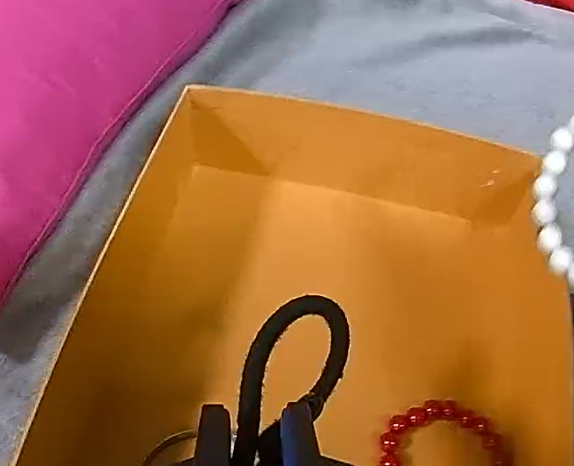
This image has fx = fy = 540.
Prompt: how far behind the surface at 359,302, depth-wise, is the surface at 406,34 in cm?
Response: 21.8

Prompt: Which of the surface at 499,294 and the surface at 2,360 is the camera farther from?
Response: surface at 499,294

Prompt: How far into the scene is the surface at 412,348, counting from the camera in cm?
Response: 25.9

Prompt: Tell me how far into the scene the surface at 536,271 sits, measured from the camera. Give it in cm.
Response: 24.9

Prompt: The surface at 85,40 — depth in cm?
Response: 29.0

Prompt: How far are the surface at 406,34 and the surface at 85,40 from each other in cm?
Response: 31.8

